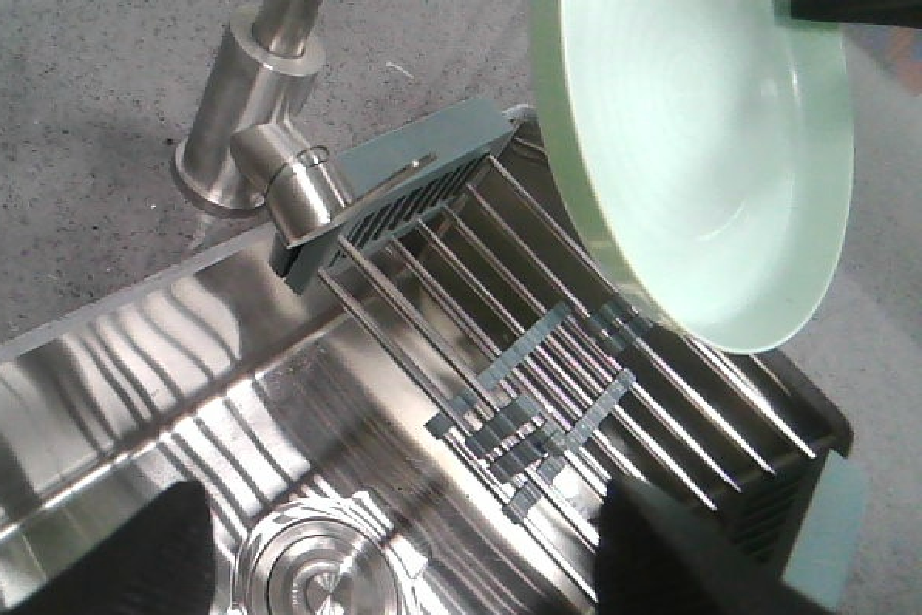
offset to the drain @ <323, 594>, gripper frame: left: 6cm, then down: 29cm, then forward: 33cm
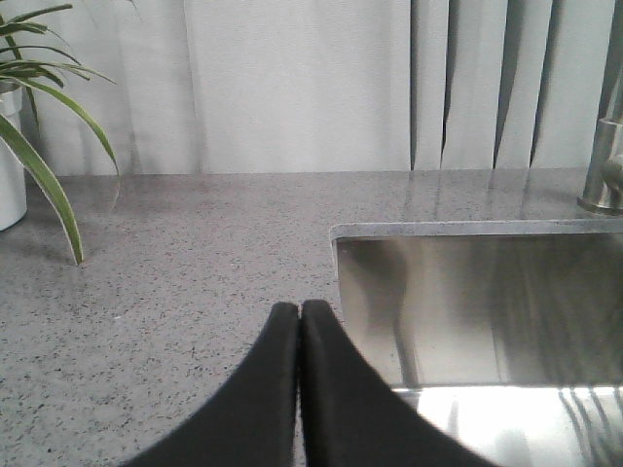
offset to the plant @ <22, 72>, gripper frame: left: 25cm, then up: 3cm, then forward: 36cm
